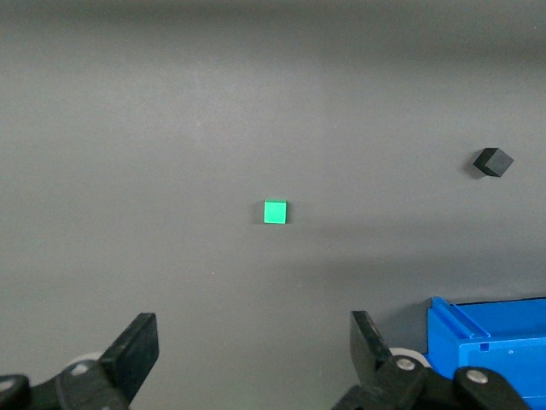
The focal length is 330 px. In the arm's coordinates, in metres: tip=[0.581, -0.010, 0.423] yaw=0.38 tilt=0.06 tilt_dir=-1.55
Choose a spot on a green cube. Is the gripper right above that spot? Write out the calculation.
Green cube: at (275, 213)
Going straight down, the gripper lands at: (274, 210)
Offset right in the picture ≈ 0.001 m
Offset up in the picture ≈ -0.004 m
Picture right, in the arm's axes = (cos(yaw), sin(yaw)) = (cos(0.38), sin(0.38)) = (0.929, 0.371)
Picture up, in the arm's axes = (-sin(yaw), cos(yaw)) = (-0.371, 0.929)
Move = offset right * picture right + offset up * picture up = 0.001 * (0.929, 0.371) + (-0.004) * (-0.371, 0.929) = (0.002, -0.003) m
Goal = tip + move = (0.581, -0.010) + (0.002, -0.003) = (0.583, -0.013) m
Length of the move = sqrt(0.002^2 + (-0.003)^2) = 0.004 m
Lined up (within 0.02 m)? 0.004 < 0.02, so yes
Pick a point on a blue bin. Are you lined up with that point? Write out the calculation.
Blue bin: at (477, 337)
Going straight down, the gripper lands at: (274, 210)
Offset right in the picture ≈ 0.284 m
Offset up in the picture ≈ -0.166 m
Picture right, in the arm's axes = (cos(yaw), sin(yaw)) = (cos(0.38), sin(0.38)) = (0.929, 0.371)
Picture up, in the arm's axes = (-sin(yaw), cos(yaw)) = (-0.371, 0.929)
Move = offset right * picture right + offset up * picture up = 0.284 * (0.929, 0.371) + (-0.166) * (-0.371, 0.929) = (0.325, -0.049) m
Goal = tip + move = (0.581, -0.010) + (0.325, -0.049) = (0.906, -0.059) m
Length of the move = sqrt(0.325^2 + (-0.049)^2) = 0.329 m
Lined up (within 0.02 m)? 0.329 >= 0.02, so no
